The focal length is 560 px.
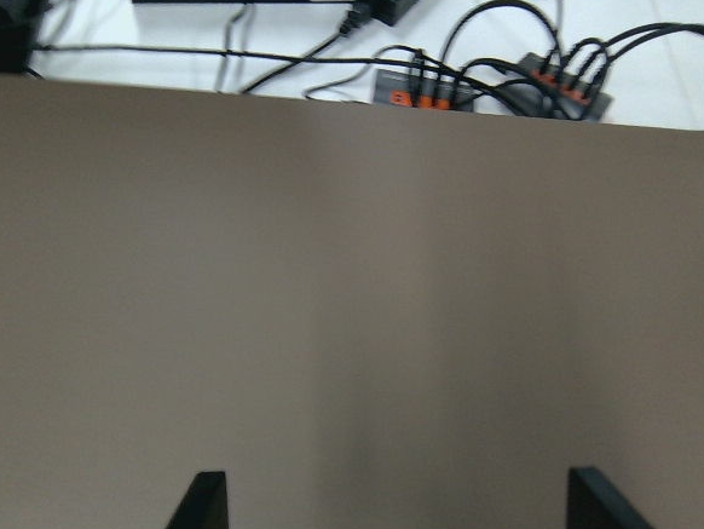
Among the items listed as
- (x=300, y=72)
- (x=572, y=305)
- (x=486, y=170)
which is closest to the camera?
(x=572, y=305)

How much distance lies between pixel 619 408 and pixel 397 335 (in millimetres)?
147

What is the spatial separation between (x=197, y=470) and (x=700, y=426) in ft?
1.007

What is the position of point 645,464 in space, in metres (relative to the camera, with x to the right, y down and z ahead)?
(0.175, 0.119, 0.333)

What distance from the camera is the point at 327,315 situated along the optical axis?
34.4 cm

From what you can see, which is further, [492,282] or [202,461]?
[492,282]

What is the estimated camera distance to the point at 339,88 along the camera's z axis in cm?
51.1

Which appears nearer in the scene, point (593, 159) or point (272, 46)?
point (593, 159)

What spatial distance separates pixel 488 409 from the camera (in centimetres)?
33.3

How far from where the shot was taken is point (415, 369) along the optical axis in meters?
0.338

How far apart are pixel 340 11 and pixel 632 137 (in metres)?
0.303

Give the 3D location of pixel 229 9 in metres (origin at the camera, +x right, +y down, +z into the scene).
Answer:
(-0.117, -0.244, 0.543)

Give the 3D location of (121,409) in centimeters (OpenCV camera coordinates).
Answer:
(-12.1, 7.7, 29.5)

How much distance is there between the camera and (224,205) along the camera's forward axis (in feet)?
1.194

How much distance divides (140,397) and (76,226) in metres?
0.114

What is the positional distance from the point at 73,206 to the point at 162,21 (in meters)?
0.268

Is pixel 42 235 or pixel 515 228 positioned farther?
pixel 515 228

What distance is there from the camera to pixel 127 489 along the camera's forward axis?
0.276 m

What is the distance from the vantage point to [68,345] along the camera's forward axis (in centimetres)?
30.6

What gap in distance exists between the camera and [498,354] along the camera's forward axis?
355 millimetres

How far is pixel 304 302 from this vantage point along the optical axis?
34.6cm

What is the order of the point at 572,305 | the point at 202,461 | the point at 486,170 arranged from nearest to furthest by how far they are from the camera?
the point at 202,461 → the point at 572,305 → the point at 486,170

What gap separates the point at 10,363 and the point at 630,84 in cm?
61.4
